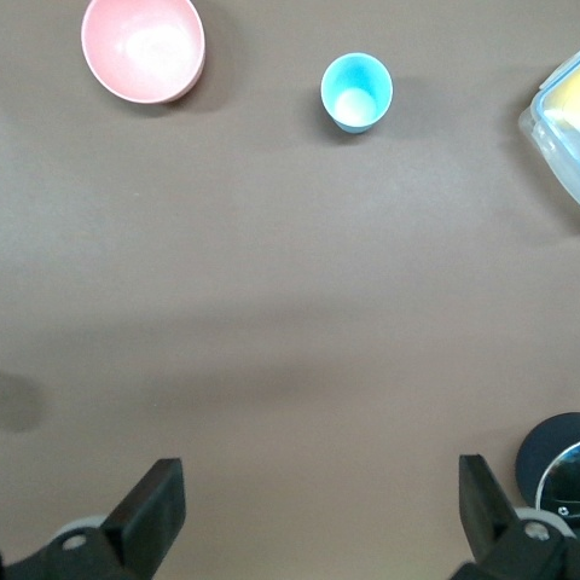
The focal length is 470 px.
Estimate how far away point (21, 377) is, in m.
0.61
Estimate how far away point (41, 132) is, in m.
0.58
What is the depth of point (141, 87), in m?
0.56
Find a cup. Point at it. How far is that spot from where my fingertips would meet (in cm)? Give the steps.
Where the fingertips would meet: at (323, 462), depth ~ 16.4 cm
Cup: at (355, 90), depth ~ 57.1 cm
Ahead = object depth - fingertip depth = 57.1 - 16.4 = 40.7 cm
Right of the fingertips ~ 1.2 cm
Down from the fingertips ~ -30.7 cm
Total distance = sqrt(ahead**2 + right**2 + down**2) = sqrt(40.7**2 + 1.2**2 + (-30.7)**2) = 51.0 cm
